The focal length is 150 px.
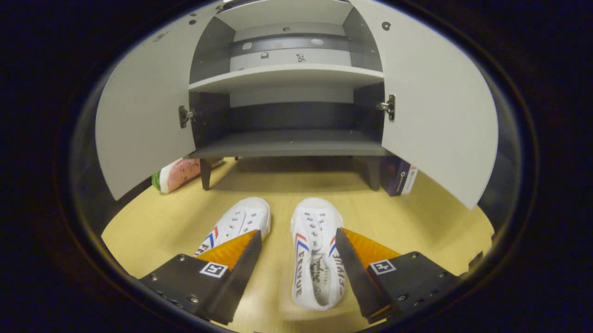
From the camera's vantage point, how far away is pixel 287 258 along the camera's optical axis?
0.596 ft

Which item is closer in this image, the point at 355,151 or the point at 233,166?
the point at 355,151

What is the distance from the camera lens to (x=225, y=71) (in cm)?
41.0

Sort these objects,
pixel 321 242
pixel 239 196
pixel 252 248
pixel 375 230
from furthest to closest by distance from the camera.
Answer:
pixel 239 196, pixel 375 230, pixel 321 242, pixel 252 248

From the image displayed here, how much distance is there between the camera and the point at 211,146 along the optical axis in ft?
1.035

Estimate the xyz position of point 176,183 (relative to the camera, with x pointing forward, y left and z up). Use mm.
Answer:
(332, 365, -48)

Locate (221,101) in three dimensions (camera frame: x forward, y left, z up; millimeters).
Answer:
(383, 246, 250)

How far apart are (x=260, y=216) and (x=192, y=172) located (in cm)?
32.1

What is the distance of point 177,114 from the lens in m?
0.210

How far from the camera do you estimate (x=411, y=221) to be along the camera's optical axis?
0.718 ft

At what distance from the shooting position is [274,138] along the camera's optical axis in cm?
35.1

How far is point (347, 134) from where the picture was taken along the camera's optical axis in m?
0.381

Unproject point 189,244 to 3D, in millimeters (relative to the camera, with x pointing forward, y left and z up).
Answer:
(184, 200, -157)

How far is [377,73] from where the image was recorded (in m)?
0.201

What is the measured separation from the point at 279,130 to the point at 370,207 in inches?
14.44

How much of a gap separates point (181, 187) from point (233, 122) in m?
0.313

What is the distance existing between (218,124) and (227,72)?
0.292 meters

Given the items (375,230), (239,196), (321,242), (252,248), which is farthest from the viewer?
(239,196)

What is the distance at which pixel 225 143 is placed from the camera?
1.102 feet

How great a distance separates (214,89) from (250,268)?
0.425m

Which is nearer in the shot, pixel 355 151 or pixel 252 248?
pixel 252 248

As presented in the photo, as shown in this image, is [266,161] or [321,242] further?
[266,161]

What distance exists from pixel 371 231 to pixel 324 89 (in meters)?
0.472
